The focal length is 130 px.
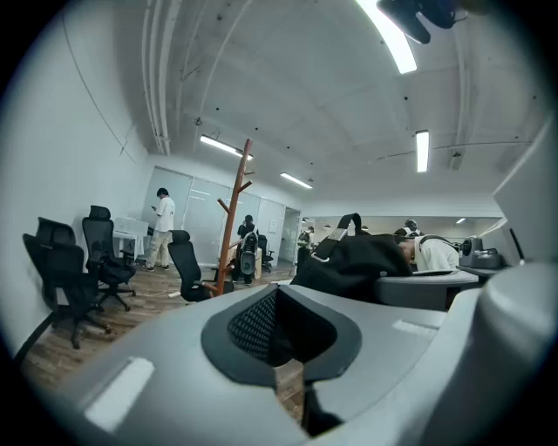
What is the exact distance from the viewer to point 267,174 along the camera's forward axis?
4.632 meters

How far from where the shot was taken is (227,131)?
2895mm

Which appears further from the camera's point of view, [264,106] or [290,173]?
[290,173]

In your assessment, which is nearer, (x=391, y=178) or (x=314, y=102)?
(x=314, y=102)

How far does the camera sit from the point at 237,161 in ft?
12.699

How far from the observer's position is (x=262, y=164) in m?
4.474

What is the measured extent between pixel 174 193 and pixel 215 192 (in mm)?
1119

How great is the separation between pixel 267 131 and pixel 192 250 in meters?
3.247

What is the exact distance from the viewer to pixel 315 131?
2822 mm

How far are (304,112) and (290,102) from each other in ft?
1.281

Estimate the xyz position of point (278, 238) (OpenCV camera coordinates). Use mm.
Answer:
(-44, 671, 5104)

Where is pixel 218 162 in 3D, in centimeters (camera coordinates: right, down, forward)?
(-181.3, -174.4, 350.0)

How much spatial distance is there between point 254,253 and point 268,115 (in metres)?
3.147

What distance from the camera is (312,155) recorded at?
3.833 metres

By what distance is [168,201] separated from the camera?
233.4cm

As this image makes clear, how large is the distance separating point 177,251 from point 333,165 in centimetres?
473.8

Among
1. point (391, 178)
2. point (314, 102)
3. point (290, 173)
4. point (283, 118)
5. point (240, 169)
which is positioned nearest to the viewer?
point (240, 169)

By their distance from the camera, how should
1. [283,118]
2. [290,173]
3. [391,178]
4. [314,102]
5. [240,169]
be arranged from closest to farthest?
[240,169]
[314,102]
[283,118]
[391,178]
[290,173]

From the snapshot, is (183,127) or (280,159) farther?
(280,159)

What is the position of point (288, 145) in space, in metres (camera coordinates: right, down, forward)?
(0.248, -2.233, 3.525)

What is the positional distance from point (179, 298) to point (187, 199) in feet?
8.189

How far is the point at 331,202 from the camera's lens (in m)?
4.861

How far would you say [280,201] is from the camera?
16.774ft
